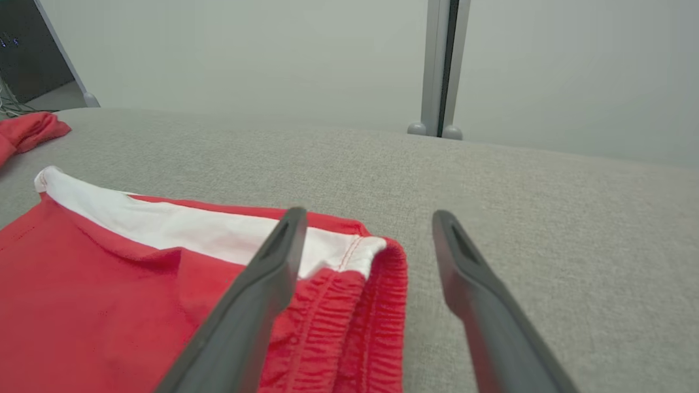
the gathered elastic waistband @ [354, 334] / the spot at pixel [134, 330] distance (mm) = 114
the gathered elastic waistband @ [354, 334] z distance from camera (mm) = 129
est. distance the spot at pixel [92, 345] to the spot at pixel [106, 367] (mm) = 18
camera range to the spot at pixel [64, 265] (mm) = 211
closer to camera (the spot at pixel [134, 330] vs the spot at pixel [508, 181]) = spot at pixel [134, 330]
